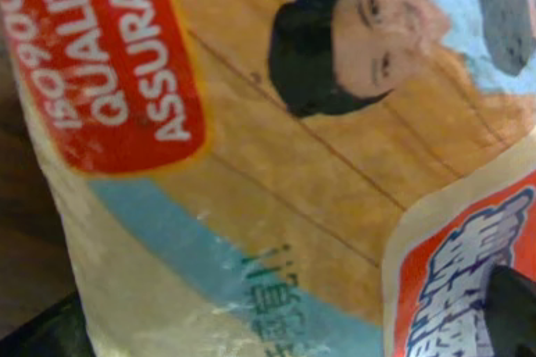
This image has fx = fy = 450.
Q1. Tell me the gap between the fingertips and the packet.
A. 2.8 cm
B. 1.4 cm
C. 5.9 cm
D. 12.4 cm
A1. C. 5.9 cm

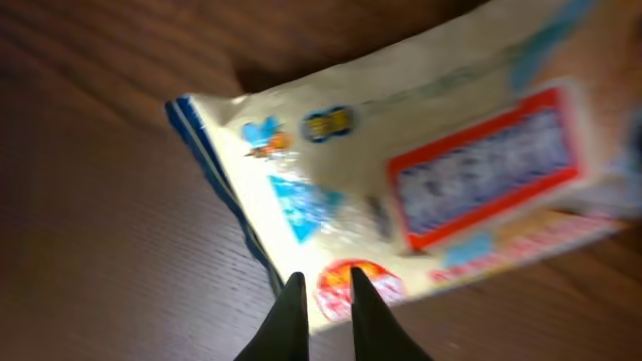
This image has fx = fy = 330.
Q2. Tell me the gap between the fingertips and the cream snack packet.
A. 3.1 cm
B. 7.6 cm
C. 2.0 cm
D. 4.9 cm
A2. B. 7.6 cm

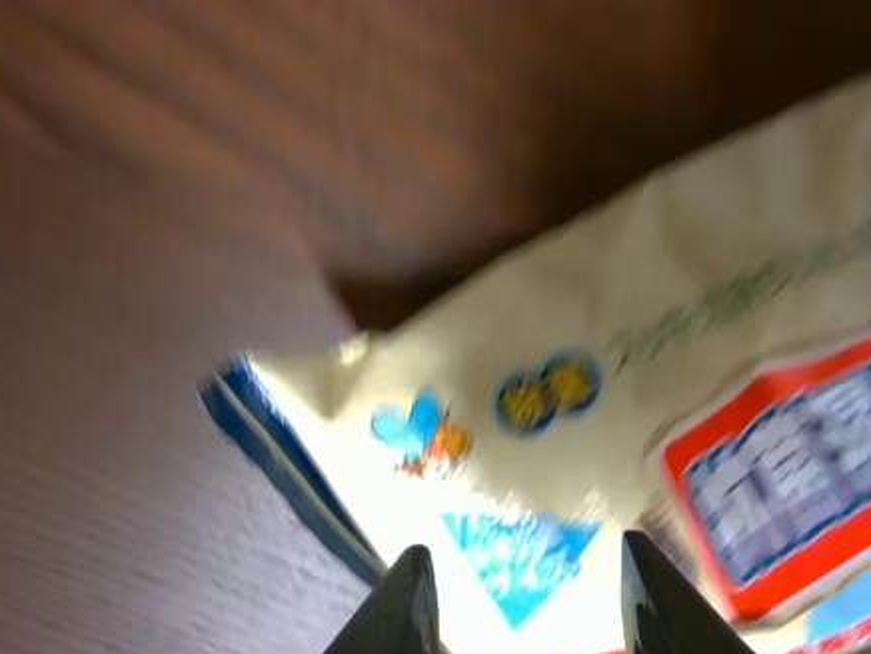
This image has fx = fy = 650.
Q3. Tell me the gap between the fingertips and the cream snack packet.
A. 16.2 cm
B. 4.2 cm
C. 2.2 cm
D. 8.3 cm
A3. D. 8.3 cm

